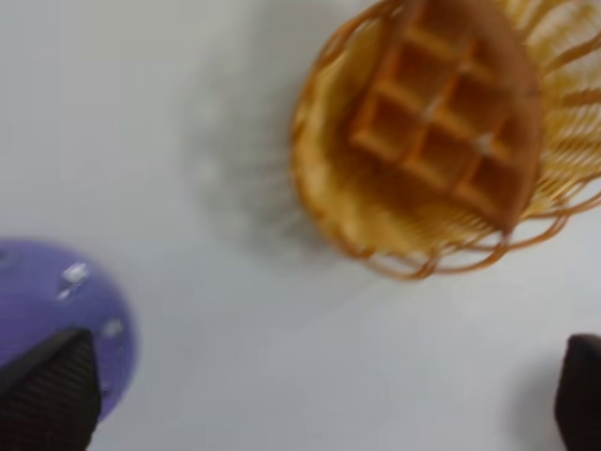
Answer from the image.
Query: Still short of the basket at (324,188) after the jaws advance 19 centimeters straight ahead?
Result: no
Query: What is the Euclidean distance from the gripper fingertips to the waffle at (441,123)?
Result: The waffle at (441,123) is 11.2 centimeters away.
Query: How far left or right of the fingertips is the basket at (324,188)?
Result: It comes to 0.5 centimeters right.
